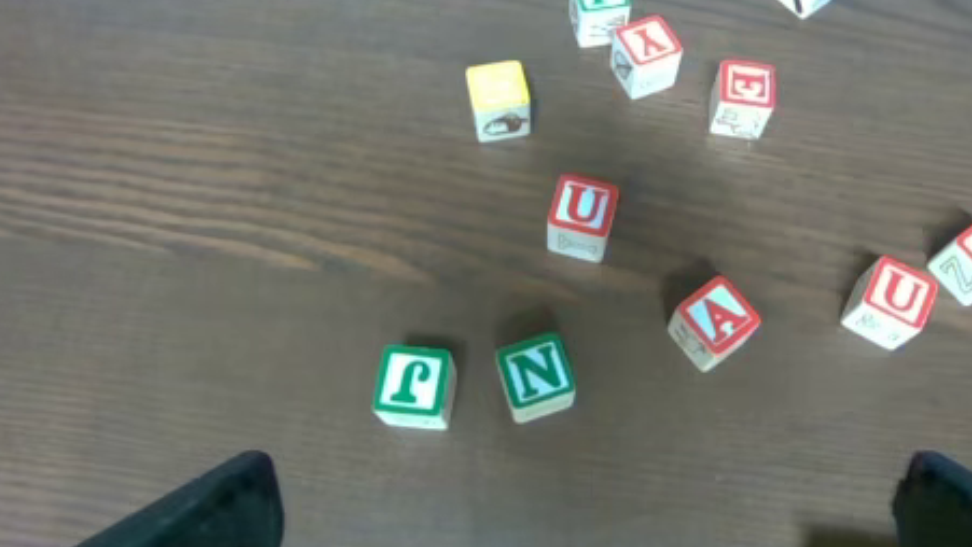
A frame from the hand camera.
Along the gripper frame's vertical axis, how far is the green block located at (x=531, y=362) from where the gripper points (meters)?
You'd move 0.111m down.
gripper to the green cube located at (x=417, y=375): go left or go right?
The green cube located at (x=417, y=375)? left.
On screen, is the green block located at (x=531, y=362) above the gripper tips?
Yes.
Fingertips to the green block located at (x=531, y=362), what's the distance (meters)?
The gap is 0.218m.
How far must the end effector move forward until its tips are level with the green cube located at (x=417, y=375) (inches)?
7.1in in the pointing direction.
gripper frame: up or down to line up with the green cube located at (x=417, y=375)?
It's down.
